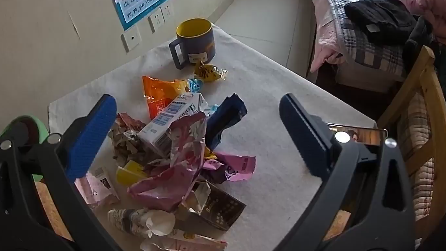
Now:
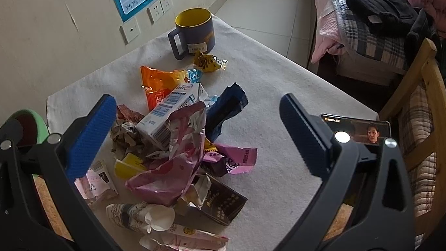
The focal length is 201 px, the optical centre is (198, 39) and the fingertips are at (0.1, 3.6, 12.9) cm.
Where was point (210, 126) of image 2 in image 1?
[210, 135]
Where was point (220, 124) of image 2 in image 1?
[220, 133]
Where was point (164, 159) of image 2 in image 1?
[165, 166]
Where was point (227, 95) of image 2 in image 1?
[226, 105]
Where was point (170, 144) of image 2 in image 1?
[171, 152]
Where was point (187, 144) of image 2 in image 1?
[188, 152]
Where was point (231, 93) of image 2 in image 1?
[231, 103]
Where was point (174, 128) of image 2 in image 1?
[175, 137]
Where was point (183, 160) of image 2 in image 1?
[184, 168]
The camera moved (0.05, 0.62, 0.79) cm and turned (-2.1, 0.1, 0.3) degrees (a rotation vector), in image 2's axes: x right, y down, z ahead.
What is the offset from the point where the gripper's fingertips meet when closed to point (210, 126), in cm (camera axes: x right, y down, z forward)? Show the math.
Match in image 1: (210, 135)
Lens distortion: small
Without the rotation = (210, 135) rotated by (2.1, -0.1, -0.3) degrees = (210, 126)
Shift in x = 210 - 210 = 0 px, too small to triangulate
Depth ≈ 25.2 cm
Right of the camera ≈ 1.7 cm
Down from the camera ≈ 11.7 cm
From the fingertips = (right, down, depth) - fingertips = (1.7, 11.7, 25.2) - (0.1, 3.6, 12.9) = (1.6, 8.1, 12.3) cm
Would the fingertips close on that exact spot? no
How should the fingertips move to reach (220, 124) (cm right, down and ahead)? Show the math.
Match in image 1: (220, 133)
Lens distortion: small
Without the rotation = (220, 133) rotated by (2.1, -0.1, -0.3) degrees = (220, 124)
Shift in x = 220 - 220 = 0 px, too small to triangulate
Depth ≈ 27.1 cm
Right of the camera ≈ 3.3 cm
Down from the camera ≈ 12.3 cm
From the fingertips = (right, down, depth) - fingertips = (3.3, 12.3, 27.1) - (0.1, 3.6, 12.9) = (3.2, 8.7, 14.2) cm
Would the fingertips close on that exact spot? no
